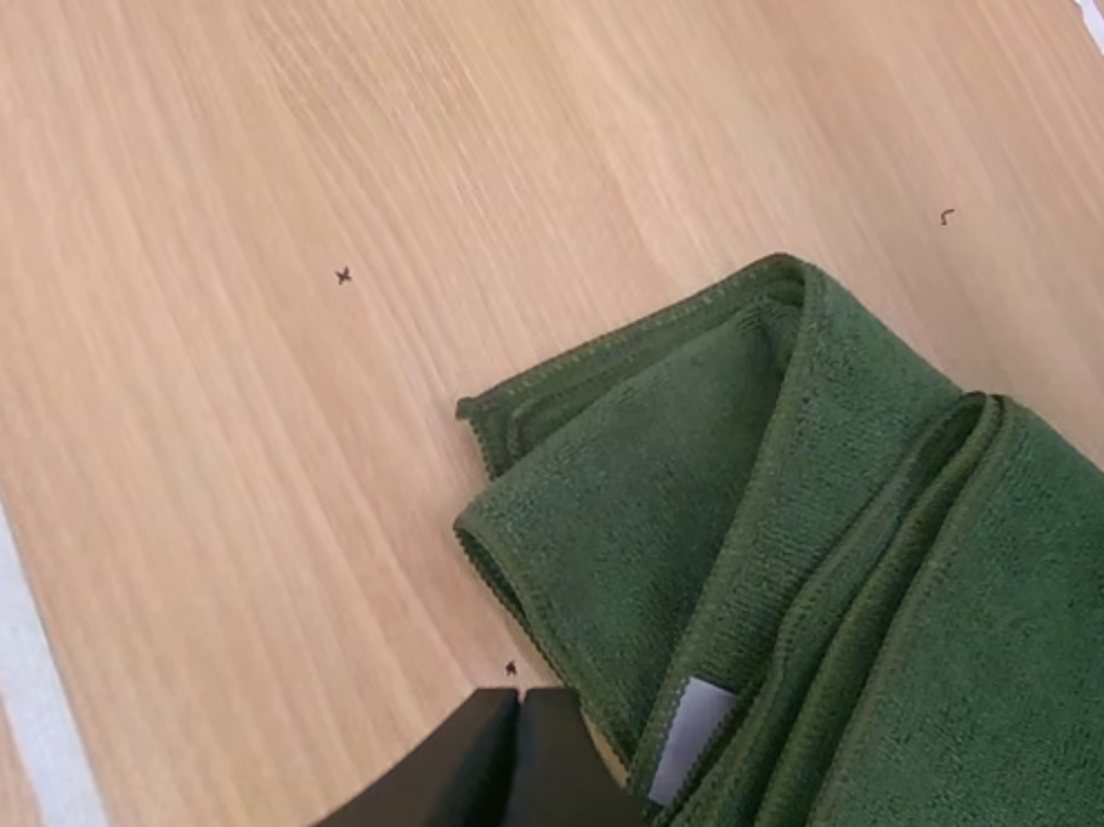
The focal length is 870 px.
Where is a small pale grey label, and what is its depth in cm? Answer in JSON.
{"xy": [690, 741], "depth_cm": 22.0}
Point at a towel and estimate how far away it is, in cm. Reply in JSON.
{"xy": [935, 643], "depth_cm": 22.2}
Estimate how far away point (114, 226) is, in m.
0.234
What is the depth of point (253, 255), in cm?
24.3
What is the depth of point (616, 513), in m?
0.238
